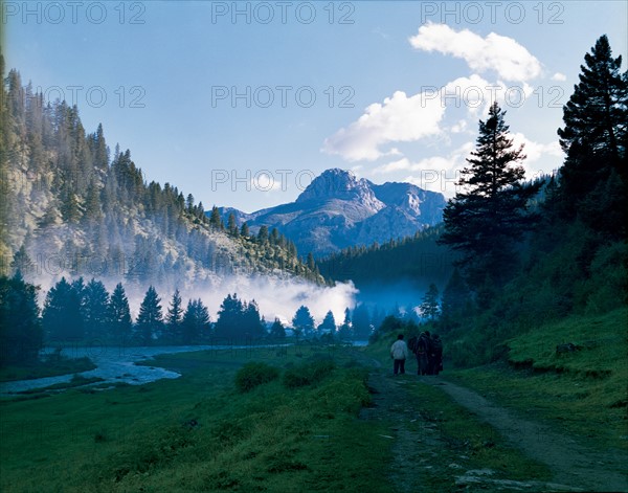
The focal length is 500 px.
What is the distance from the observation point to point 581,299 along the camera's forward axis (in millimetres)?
29922

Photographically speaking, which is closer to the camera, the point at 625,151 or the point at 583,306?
the point at 583,306

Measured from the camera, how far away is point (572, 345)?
2212 cm

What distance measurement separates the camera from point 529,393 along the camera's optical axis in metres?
19.4

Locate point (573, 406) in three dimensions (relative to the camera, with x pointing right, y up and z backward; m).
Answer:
(8.18, -5.06, -15.77)

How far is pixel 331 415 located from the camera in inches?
634

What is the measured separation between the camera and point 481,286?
5056 cm

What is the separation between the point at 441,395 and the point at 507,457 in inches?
399

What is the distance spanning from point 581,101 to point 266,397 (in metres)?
35.9

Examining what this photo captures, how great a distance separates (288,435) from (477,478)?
6657 mm

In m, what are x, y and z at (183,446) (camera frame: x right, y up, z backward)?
(-6.30, -9.67, -24.16)

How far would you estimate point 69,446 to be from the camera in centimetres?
3578

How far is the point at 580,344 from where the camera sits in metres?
22.0

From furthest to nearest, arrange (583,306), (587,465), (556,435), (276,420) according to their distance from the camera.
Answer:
(583,306) > (276,420) > (556,435) > (587,465)

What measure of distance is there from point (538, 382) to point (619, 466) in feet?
40.8

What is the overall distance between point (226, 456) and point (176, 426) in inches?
782

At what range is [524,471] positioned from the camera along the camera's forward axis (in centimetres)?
919

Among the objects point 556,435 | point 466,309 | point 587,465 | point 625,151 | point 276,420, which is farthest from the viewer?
point 466,309

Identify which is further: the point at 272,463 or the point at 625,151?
the point at 625,151

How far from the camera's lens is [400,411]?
17.1m

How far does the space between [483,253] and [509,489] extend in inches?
1858

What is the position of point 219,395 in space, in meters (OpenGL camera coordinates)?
(-8.62, -13.53, -45.47)
